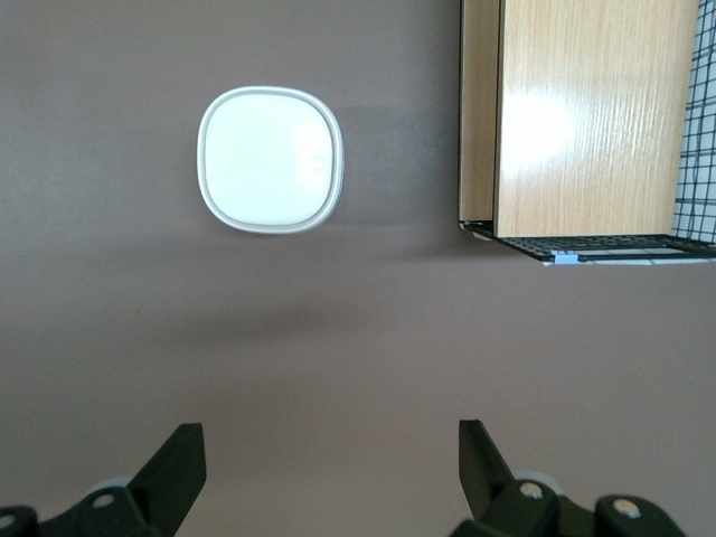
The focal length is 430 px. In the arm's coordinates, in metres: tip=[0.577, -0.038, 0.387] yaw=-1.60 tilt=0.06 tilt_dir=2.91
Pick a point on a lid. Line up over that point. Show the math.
Lid: at (271, 159)
Going straight down, the gripper lands at: (360, 251)
Error right in the image ≈ -0.074 m
Error up in the image ≈ 0.107 m
Image right, in the arm's axes = (cos(yaw), sin(yaw)) = (cos(-1.60), sin(-1.60)) = (-0.029, -1.000)
Image up, in the arm's axes = (-sin(yaw), cos(yaw)) = (1.000, -0.029)
Move = error right × image right + error up × image up = -0.074 × (-0.029, -1.000) + 0.107 × (1.000, -0.029) = (0.109, 0.071) m
Goal = tip + move = (0.577, -0.038) + (0.109, 0.071) = (0.686, 0.033) m
Length of the move = √(0.109² + 0.071²) = 0.130 m
Lined up before moving (within 0.02 m)? 0.130 ≥ 0.02, so no
